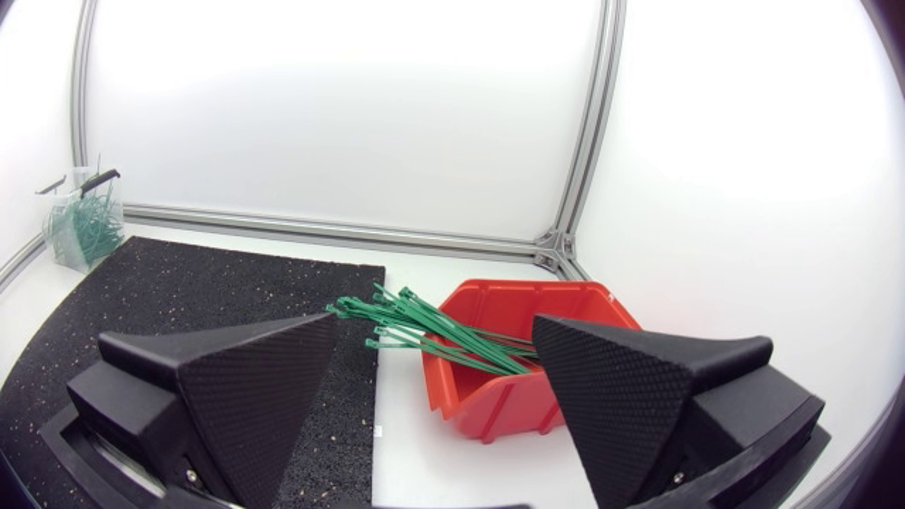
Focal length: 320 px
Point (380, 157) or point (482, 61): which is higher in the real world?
point (482, 61)
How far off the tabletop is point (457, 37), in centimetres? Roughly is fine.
43 centimeters
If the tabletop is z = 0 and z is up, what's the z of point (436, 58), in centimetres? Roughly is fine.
38 centimeters
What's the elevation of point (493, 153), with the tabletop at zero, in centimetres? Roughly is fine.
21 centimeters
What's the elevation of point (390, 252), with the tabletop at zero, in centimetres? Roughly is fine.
0 centimeters
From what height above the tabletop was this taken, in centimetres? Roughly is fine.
32 centimeters
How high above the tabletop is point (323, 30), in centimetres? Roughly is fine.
42 centimeters
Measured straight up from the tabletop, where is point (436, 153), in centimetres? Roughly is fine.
20 centimeters
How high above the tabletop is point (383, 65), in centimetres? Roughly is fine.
35 centimeters
